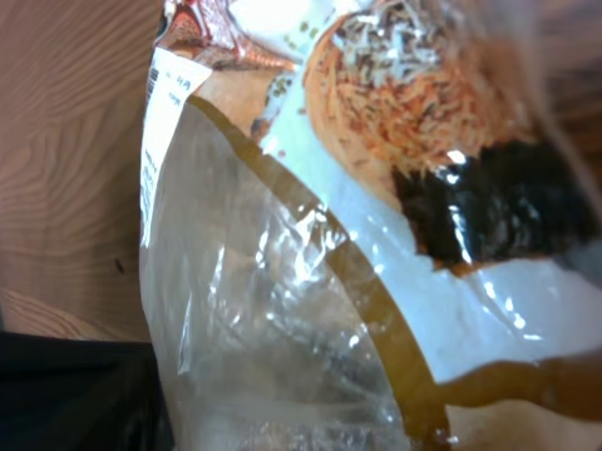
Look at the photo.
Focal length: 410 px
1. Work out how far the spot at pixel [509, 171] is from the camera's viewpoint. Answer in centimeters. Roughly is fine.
8 cm
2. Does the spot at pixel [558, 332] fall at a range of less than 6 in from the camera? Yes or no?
yes
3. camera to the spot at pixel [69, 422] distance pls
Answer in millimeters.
60 mm
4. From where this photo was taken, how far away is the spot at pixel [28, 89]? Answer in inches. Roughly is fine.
10 in
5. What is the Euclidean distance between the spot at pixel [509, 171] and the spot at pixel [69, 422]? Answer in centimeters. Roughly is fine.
9 cm
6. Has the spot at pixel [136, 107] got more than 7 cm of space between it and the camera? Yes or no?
yes
